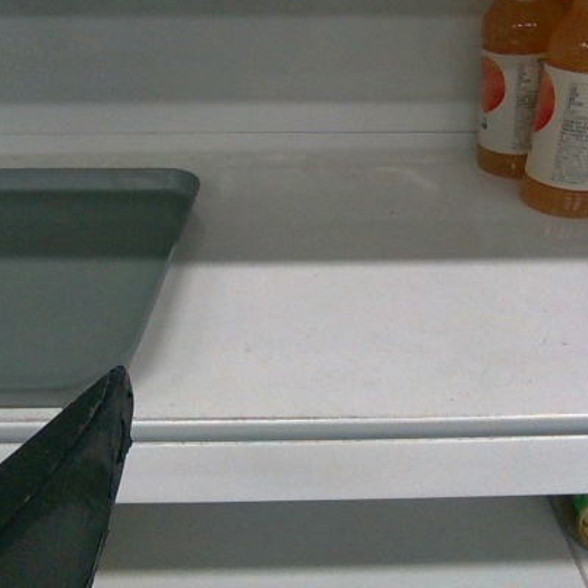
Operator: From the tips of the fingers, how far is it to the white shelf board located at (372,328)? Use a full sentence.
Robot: Measured from the fingertips, the white shelf board located at (372,328) is 22.6 cm away.
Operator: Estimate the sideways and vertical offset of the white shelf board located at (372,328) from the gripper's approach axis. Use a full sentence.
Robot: The alignment correction needed for the white shelf board located at (372,328) in the tool frame is 1.9 cm to the right and 13.2 cm down.
